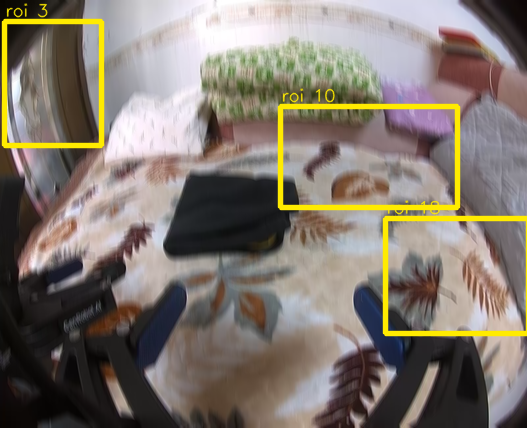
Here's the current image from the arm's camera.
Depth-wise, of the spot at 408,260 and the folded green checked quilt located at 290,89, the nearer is the spot at 408,260.
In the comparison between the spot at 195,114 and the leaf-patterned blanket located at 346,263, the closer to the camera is the leaf-patterned blanket located at 346,263.
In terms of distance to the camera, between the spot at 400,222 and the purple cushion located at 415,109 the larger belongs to the purple cushion located at 415,109.
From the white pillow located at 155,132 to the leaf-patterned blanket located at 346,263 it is 23.4 in.
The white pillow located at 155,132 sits 19.1 in from the camera.
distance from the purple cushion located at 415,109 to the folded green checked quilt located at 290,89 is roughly 16.9 in
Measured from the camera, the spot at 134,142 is 19.1 in away.
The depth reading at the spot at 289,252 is 11.2 in.
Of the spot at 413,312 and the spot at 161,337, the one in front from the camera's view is the spot at 161,337.
